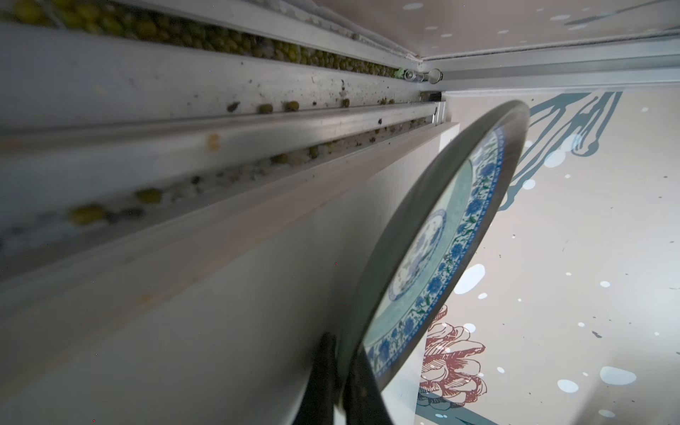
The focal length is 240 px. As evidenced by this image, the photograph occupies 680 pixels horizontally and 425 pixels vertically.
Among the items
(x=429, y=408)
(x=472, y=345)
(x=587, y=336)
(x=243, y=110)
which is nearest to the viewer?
(x=243, y=110)

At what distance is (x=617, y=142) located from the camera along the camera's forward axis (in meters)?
0.245

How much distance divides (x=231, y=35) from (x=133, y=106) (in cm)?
4.8

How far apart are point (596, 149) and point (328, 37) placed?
0.307 m

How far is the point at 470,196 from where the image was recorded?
15.3cm

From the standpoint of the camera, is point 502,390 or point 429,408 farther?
point 429,408

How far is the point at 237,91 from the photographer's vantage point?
0.310ft

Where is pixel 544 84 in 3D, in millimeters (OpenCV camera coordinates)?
(215, -120, 249)

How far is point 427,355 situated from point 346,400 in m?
0.483

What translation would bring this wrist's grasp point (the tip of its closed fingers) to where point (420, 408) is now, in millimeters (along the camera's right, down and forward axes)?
(182, 366, 434)

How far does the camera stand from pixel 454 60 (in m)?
0.259

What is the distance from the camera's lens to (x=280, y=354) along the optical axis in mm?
72

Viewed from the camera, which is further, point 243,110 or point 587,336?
point 587,336

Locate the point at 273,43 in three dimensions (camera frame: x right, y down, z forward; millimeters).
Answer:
(-31, -72, 113)

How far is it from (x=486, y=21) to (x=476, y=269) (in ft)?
1.020

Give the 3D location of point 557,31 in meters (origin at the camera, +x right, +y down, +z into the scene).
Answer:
(0.170, -0.127, 0.184)

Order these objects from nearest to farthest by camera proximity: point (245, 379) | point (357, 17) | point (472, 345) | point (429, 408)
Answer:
point (245, 379) < point (357, 17) < point (472, 345) < point (429, 408)

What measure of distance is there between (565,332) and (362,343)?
16.51 inches

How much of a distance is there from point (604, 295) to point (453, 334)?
21.0 centimetres

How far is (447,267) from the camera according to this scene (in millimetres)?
170

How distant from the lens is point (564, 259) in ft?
0.995

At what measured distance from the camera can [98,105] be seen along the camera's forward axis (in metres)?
0.062

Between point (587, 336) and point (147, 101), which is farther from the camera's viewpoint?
point (587, 336)

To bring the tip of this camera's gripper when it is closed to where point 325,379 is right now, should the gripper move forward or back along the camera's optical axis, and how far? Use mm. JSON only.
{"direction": "back", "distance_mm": 24}

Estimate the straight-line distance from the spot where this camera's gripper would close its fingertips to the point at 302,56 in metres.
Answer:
0.133

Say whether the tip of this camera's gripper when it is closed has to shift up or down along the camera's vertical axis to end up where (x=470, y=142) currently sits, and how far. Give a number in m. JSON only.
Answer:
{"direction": "up", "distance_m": 0.071}

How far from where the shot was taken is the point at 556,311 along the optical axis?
1.079 ft
